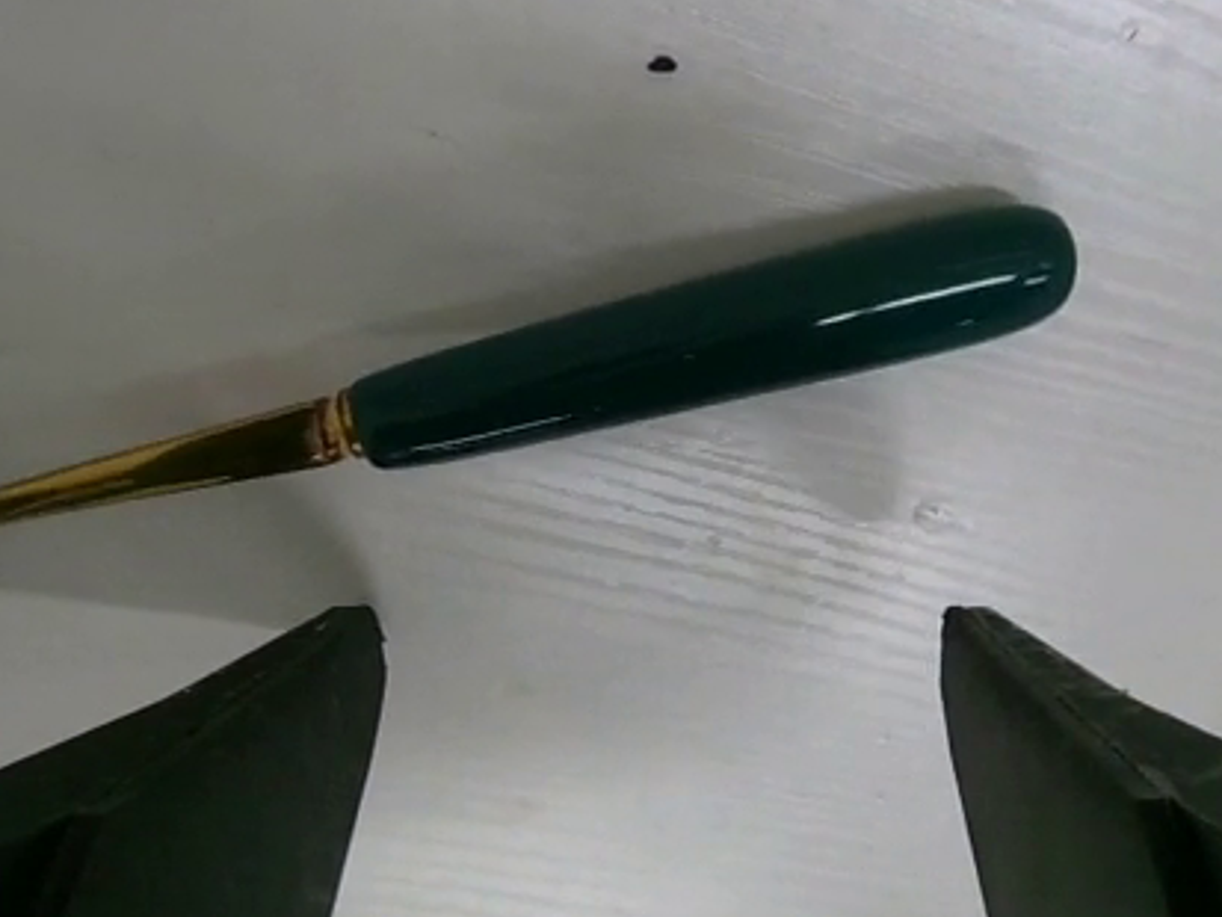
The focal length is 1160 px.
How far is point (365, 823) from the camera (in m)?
0.173
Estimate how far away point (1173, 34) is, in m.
0.129
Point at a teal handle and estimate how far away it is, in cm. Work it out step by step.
Location: (963, 279)
Edge pixels: (356, 424), (1072, 252)
Size in the image = √((1072 - 356)² + (424 - 252)²) = 736 px
Real size ≈ 8.3 cm
Distance = focal length × real size / size in the image = 1160 × 8.3 / 736 = 13.1 cm
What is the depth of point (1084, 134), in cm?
13.4
